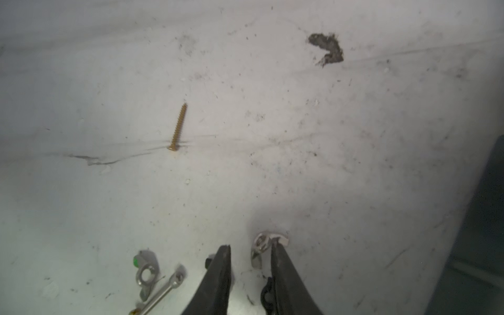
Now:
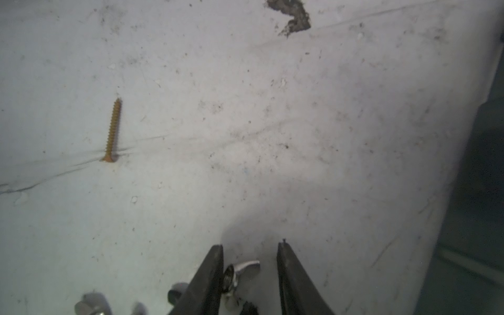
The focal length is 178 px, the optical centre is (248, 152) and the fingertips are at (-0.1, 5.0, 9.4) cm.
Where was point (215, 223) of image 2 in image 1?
[249, 209]
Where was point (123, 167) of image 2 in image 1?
[182, 156]
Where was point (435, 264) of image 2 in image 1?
[446, 274]
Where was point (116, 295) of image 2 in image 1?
[164, 255]
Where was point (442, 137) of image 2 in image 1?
[461, 162]
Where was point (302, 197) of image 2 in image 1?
[325, 198]
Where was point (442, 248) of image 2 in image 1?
[454, 260]
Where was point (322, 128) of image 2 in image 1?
[347, 143]
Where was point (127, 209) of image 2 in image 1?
[181, 188]
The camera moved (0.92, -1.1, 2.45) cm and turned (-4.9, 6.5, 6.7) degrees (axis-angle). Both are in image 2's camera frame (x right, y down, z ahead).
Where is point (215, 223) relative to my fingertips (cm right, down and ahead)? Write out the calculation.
Match in image 1: (249, 209)
Lens distortion: small
Without the rotation = (249, 209) rotated by (4.9, -6.5, -6.7) degrees = (235, 193)
Shift in y = 193 - 223 = -30 px
Pixels from centre = 193 - 152 = 41 px
Depth = (focal length * move down - pixels from centre * move ahead) / shift = (178 * (-1.1) - 41 * 2.45) / (-30) = (-195.8 - 100.45) / (-30) = -296.25 / (-30) = 9.9 cm
Right of the camera ~ -1.8 cm
Down from the camera ~ 3.7 cm
From the fingertips = (right, down, depth) - fingertips = (-1.8, 3.7, 9.9) - (-0.1, 5.0, 9.4) = (-1.7, -1.3, 0.5) cm
Is that point where the fingertips would close? maybe
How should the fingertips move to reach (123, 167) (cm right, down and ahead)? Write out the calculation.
Match in image 1: (182, 156)
Lens distortion: small
Without the rotation = (182, 156) rotated by (4.9, -6.5, -6.7) degrees = (158, 150)
Shift in x = 158 - 123 = 35 px
Pixels from centre = 158 - 248 = -90 px
Depth = (focal length * move right - pixels from centre * move ahead) / shift = (178 * 0.92 - (-90) * 2.45) / 35 = (163.76 - (-220.5)) / 35 = 384.26 / 35 = 11.0 cm
Right of the camera = (x - centre x) * depth / focal length = (123 - 248) * 11.0 / 178 = -7.7 cm
Down from the camera = (y - centre y) * depth / focal length = (167 - 152) * 11.0 / 178 = 0.9 cm
From the fingertips = (right, down, depth) - fingertips = (-7.7, 0.9, 11.0) - (-0.1, 5.0, 9.4) = (-7.6, -4.1, 1.6) cm
Is that point where the fingertips would close? no
